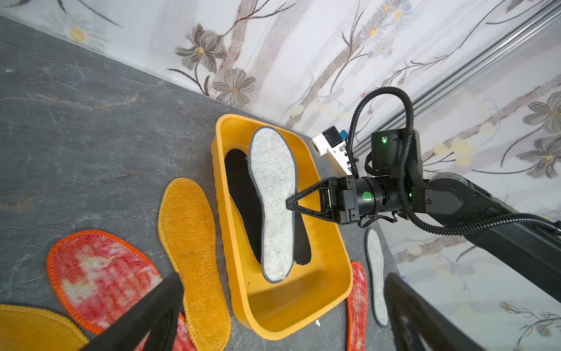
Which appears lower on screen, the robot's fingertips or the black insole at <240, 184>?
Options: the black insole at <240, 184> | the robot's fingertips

the robot's fingertips

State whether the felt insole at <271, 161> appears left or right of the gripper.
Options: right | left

left

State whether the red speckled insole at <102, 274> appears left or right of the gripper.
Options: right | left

left

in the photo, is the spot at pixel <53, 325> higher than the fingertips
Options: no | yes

no

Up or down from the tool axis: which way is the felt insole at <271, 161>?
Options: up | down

down

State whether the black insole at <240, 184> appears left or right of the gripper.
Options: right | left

left

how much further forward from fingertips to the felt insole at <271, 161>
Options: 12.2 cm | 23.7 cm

23.7 cm

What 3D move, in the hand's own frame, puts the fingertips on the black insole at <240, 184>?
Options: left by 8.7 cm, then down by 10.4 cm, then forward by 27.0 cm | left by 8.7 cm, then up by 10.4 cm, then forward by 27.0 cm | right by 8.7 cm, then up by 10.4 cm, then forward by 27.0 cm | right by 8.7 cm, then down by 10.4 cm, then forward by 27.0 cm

left by 8.7 cm, then down by 10.4 cm, then forward by 27.0 cm

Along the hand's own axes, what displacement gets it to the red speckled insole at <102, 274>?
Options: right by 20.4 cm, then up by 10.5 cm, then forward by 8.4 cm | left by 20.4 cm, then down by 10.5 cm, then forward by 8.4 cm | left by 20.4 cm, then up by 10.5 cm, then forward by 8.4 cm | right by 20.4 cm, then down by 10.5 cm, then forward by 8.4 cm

left by 20.4 cm, then down by 10.5 cm, then forward by 8.4 cm

